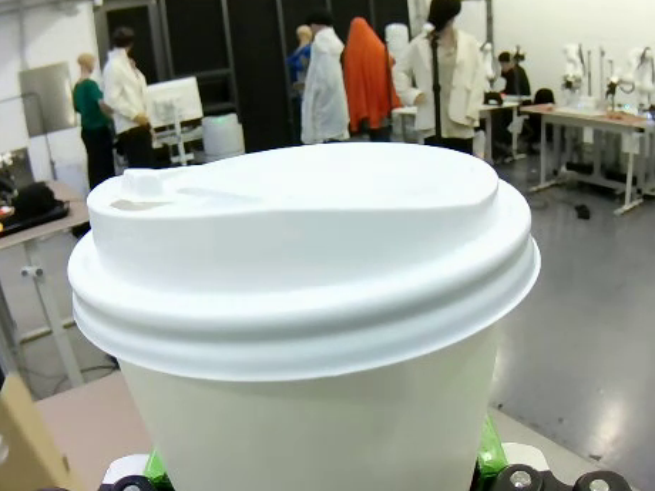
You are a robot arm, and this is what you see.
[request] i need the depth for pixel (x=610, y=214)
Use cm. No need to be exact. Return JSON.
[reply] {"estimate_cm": 405}
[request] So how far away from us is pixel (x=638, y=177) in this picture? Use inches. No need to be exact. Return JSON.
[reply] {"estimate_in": 174}
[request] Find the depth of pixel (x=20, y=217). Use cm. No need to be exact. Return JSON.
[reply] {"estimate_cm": 182}
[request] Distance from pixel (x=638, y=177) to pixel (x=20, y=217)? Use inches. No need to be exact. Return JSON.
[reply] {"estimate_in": 197}
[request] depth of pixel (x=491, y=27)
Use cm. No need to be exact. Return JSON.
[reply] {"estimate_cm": 669}
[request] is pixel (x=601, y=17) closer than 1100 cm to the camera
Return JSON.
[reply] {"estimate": true}
